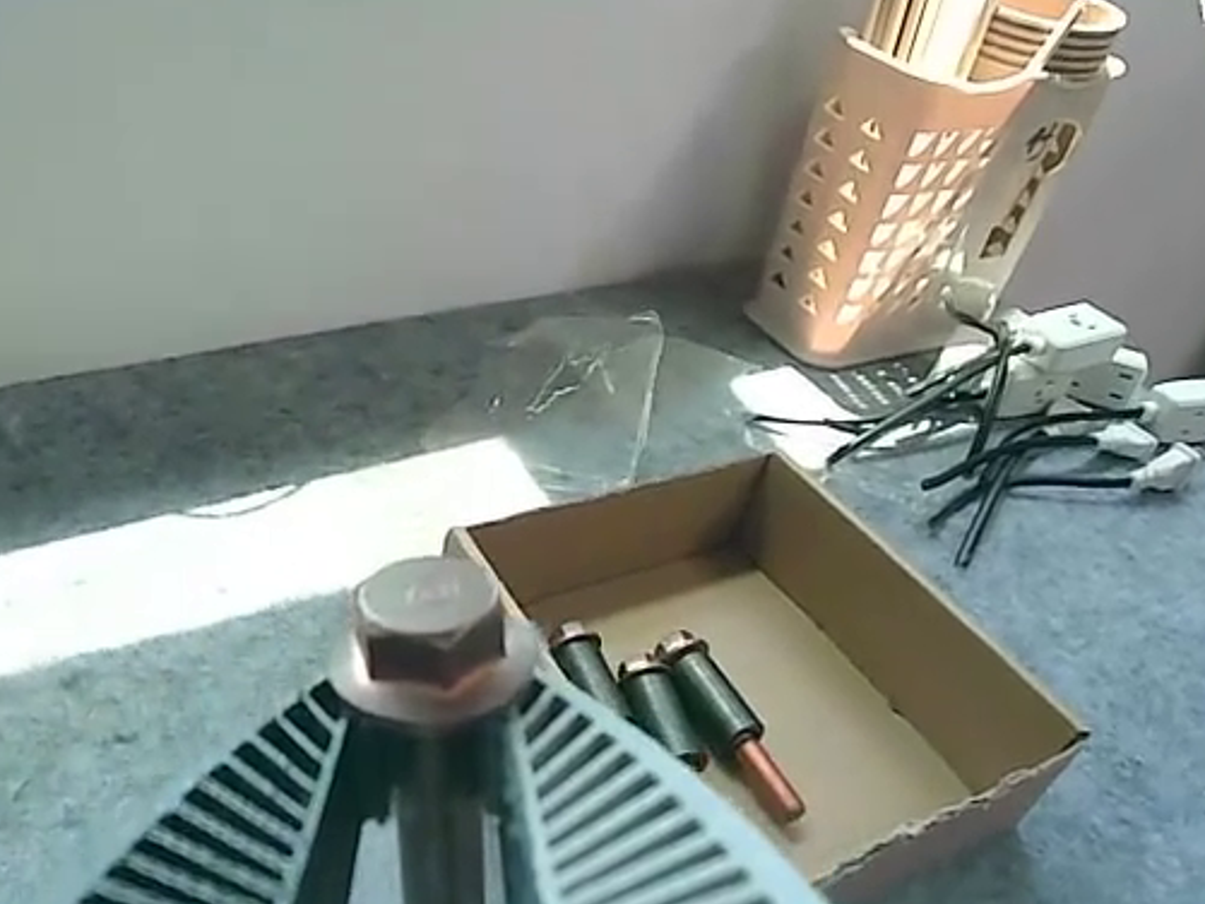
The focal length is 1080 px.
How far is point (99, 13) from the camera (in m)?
0.414
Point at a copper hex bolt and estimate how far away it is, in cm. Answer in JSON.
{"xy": [715, 705], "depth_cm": 37.1}
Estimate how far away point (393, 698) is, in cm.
10.8
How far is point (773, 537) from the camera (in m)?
0.443
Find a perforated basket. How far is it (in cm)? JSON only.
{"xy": [898, 145], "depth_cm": 51.7}
